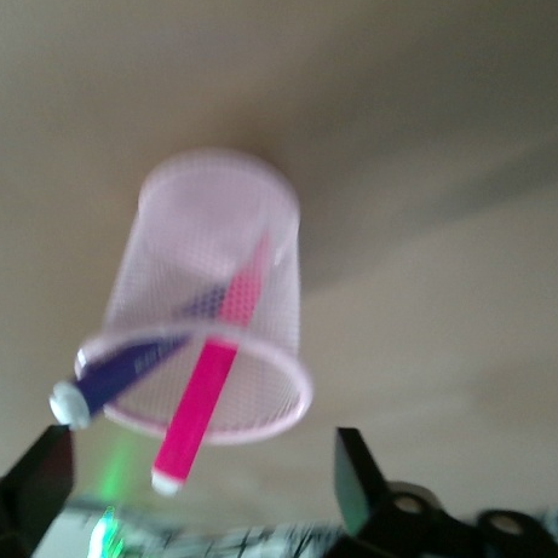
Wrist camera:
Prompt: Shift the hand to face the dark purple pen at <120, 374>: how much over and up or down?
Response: left by 3.4 cm, up by 1.9 cm

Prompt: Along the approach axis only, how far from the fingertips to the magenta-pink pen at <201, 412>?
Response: 3.5 cm

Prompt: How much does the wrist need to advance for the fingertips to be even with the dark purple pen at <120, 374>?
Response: 1.4 cm

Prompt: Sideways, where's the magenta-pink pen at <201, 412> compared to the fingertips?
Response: left by 0.5 cm

